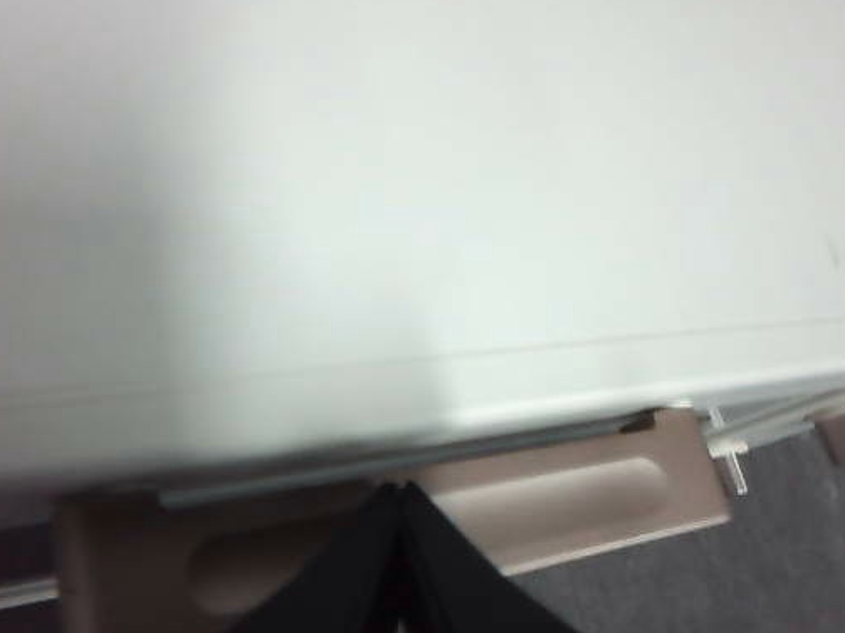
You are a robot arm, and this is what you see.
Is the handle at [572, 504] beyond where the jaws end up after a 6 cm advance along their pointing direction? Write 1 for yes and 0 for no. 0
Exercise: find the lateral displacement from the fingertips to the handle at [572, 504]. right by 3.4 cm
